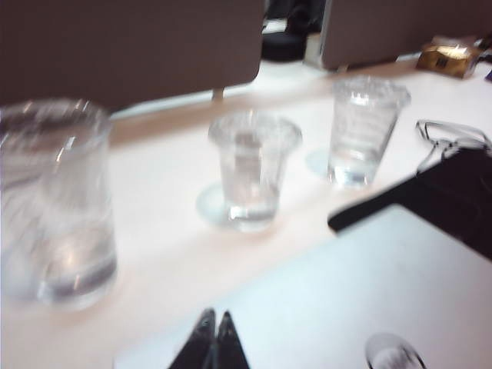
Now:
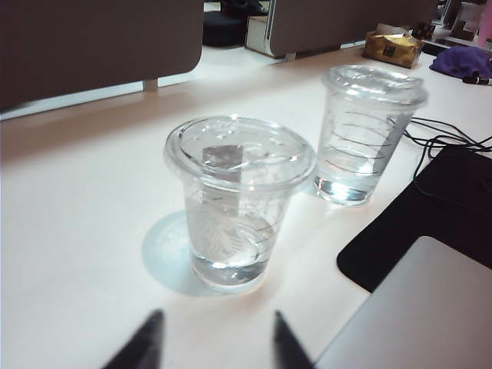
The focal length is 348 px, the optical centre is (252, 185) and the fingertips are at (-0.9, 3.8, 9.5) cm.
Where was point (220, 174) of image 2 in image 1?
[239, 144]
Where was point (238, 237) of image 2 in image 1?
[251, 189]
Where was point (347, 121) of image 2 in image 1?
[348, 120]
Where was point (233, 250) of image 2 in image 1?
[248, 199]
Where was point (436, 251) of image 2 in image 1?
[401, 217]
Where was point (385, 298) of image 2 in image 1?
[347, 241]
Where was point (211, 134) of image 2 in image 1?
[238, 124]
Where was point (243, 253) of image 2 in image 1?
[254, 201]
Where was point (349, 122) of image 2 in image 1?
[350, 121]
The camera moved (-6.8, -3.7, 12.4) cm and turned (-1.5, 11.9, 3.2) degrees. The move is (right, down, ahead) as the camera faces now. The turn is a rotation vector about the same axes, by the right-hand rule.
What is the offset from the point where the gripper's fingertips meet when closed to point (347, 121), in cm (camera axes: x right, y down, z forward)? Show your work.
Same point in image 1: (348, 120)
Lens distortion: small
With the camera's turn undone = (348, 120) rotated by (1.5, -11.9, -3.2) degrees = (270, 110)
Disparity in x = 270 - 347 = -77 px
Pixels from centre = 270 - 252 = 18 px
Depth = (focal length * move right - pixels from centre * move ahead) / disparity = (348 * (-6.8) - 18 * 12.4) / (-77) = (-2366.4 - 223.2) / (-77) = -2589.6 / (-77) = 33.6 cm
Right of the camera = (x - centre x) * depth / focal length = (347 - 252) * 33.6 / 348 = 9.2 cm
Down from the camera = (y - centre y) * depth / focal length = (121 - 185) * 33.6 / 348 = -6.2 cm
From the fingertips = (right, down, depth) - fingertips = (9.2, -6.2, 33.6) - (-0.9, 3.8, 9.5) = (10.1, -10.0, 24.1) cm
If I closed now, would that point be between the fingertips? no
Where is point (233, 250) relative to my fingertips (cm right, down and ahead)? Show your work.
Same point in image 1: (248, 199)
Lens distortion: small
With the camera's turn undone = (248, 199) rotated by (1.5, -11.9, -3.2) degrees = (175, 192)
Disparity in x = 175 - 233 = -58 px
Pixels from centre = 175 - 252 = -77 px
Depth = (focal length * move right - pixels from centre * move ahead) / disparity = (348 * (-6.8) - (-77) * 12.4) / (-58) = (-2366.4 - (-954.8)) / (-58) = -1411.6 / (-58) = 24.3 cm
Right of the camera = (x - centre x) * depth / focal length = (233 - 252) * 24.3 / 348 = -1.3 cm
Down from the camera = (y - centre y) * depth / focal length = (250 - 185) * 24.3 / 348 = 4.5 cm
From the fingertips = (right, down, depth) - fingertips = (-1.3, 4.5, 24.3) - (-0.9, 3.8, 9.5) = (-0.4, 0.7, 14.8) cm
If I closed now, would that point be between the fingertips? no
